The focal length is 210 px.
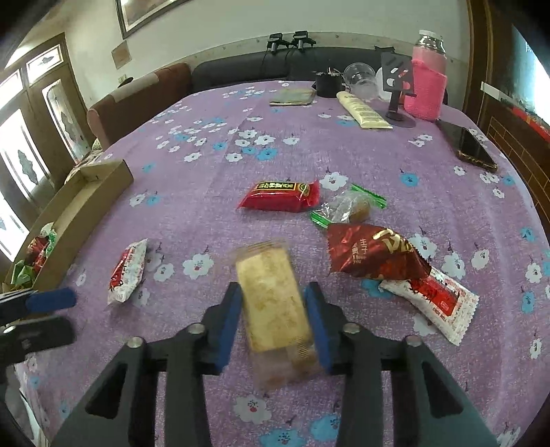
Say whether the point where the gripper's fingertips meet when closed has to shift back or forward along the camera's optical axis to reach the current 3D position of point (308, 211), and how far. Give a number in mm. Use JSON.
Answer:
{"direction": "forward", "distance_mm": 43}

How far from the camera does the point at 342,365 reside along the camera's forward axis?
0.06 meters

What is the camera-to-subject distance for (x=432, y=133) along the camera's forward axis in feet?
0.79

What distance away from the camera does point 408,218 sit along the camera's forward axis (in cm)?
15.2

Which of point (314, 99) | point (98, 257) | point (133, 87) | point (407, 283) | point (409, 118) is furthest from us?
point (133, 87)

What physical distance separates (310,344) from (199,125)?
0.40 m

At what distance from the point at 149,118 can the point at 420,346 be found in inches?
67.84

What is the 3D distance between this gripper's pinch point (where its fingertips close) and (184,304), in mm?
65

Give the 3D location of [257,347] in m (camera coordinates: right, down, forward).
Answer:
(-0.009, 0.061, 0.101)

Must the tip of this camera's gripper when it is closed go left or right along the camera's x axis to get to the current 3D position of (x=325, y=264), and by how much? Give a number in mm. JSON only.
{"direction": "right", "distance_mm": 34}

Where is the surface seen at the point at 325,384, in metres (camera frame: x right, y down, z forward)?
(0.028, 0.083, 0.091)

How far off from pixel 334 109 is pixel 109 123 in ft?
4.49

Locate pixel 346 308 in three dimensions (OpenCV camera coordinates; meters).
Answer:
(0.044, 0.046, 0.118)

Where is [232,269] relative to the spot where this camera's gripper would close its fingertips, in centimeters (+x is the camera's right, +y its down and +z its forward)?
(-3.0, -1.0, 1.7)

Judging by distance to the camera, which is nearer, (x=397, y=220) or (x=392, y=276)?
(x=392, y=276)

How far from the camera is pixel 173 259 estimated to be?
159 mm

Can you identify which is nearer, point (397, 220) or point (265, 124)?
point (397, 220)

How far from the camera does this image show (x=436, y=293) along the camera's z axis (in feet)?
0.32

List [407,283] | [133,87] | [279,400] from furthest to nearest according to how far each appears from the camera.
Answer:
[133,87], [407,283], [279,400]

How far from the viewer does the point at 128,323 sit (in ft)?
0.41

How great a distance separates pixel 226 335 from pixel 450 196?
9.03 inches

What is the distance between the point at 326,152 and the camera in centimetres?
22.6

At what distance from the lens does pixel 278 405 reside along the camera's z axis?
8.6 centimetres

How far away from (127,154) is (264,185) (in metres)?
0.36

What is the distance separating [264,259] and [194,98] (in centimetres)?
65.1

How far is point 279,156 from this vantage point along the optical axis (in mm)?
231

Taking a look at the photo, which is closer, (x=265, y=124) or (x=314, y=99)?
(x=265, y=124)
